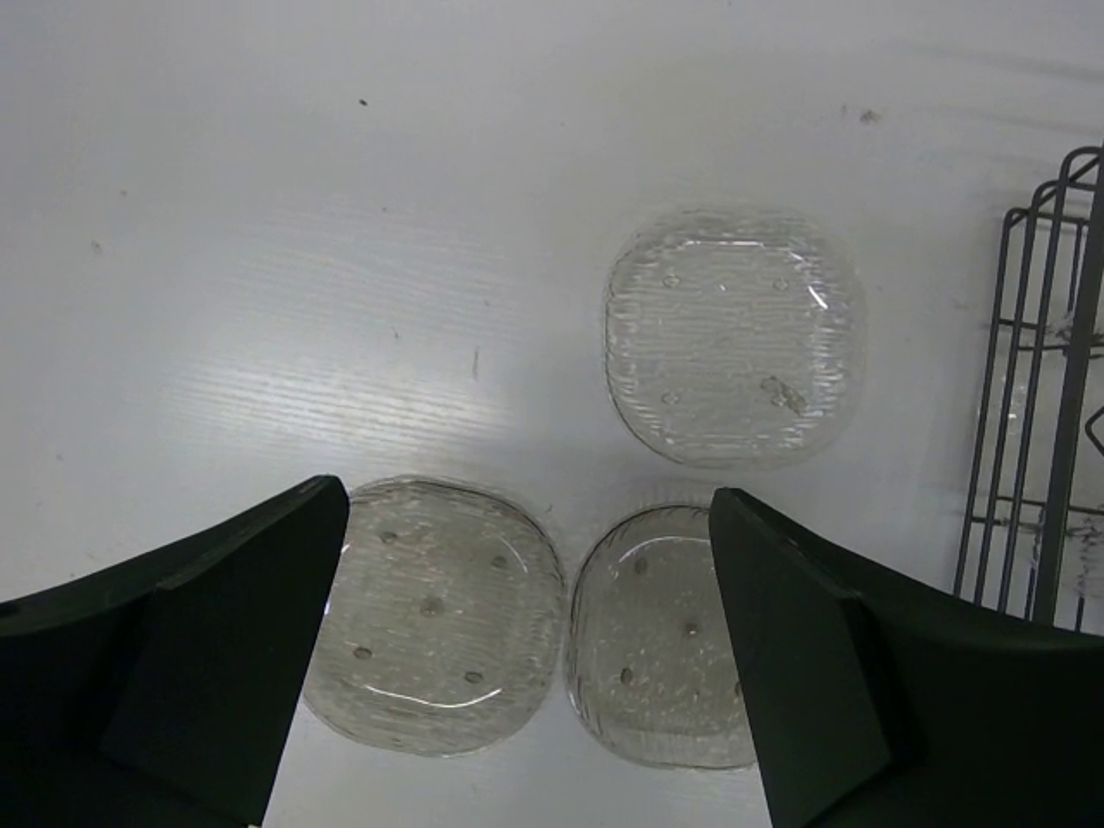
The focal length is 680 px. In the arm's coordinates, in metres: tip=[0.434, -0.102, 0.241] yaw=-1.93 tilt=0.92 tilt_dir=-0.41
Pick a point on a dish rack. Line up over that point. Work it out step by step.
Dish rack: pixel (1037, 439)
Where the gripper would land: (512, 464)
Error right in the image ≈ 0.298 m
Error up in the image ≈ 0.017 m
Image right, in the arm's axes = (cos(yaw), sin(yaw)) = (cos(-1.93), sin(-1.93)) = (-0.352, -0.936)
Image up, in the arm's axes = (-sin(yaw), cos(yaw)) = (0.936, -0.352)
Move = error right · image right + error up · image up = 0.298 · (-0.352, -0.936) + 0.017 · (0.936, -0.352) = (-0.089, -0.285) m
New position = tip + move = (0.434, -0.102) + (-0.089, -0.285) = (0.345, -0.387) m
Length of the move = √((-0.089)² + (-0.285)²) = 0.299 m
Lined up before the move (within 0.02 m)? 0.299 ≥ 0.02, so no
